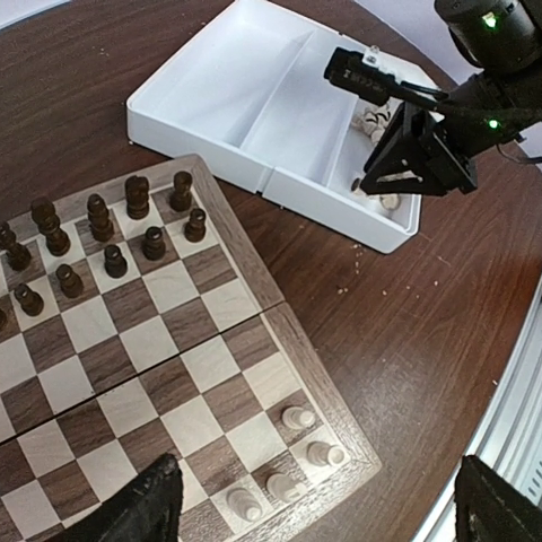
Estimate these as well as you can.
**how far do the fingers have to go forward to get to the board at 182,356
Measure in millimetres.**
Moving straight along its axis, the tool tip reaches the level of the board at 182,356 after 126 mm.

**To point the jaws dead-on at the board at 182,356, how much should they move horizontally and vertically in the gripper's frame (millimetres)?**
The in-plane displacement from the gripper axis to the board at 182,356 amounts to 88 mm to the left and 51 mm down.

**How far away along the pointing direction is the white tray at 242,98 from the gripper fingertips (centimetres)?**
Only counting the approach direction, the white tray at 242,98 is forward of the fingertip plane by 34.2 cm.

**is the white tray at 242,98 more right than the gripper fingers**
nope

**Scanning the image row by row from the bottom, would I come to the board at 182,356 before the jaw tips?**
Nope.

